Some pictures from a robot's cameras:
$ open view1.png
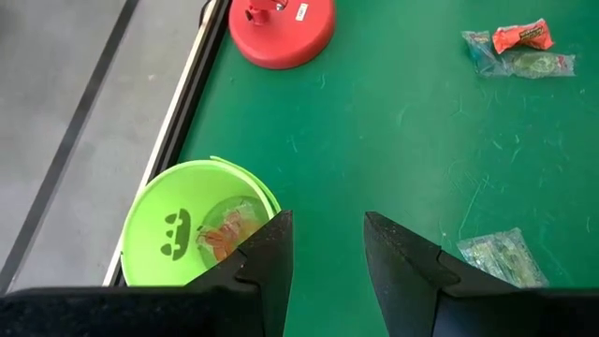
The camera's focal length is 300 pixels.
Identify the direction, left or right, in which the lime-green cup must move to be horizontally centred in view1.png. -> Right.
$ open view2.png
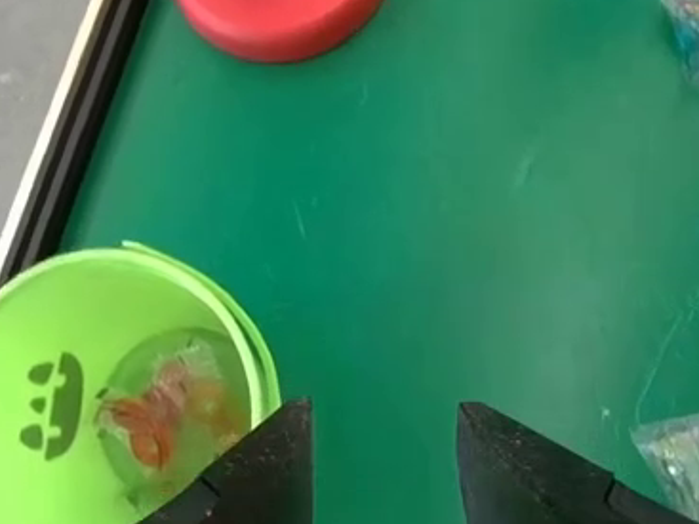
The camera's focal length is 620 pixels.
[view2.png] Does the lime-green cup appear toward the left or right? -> Left.
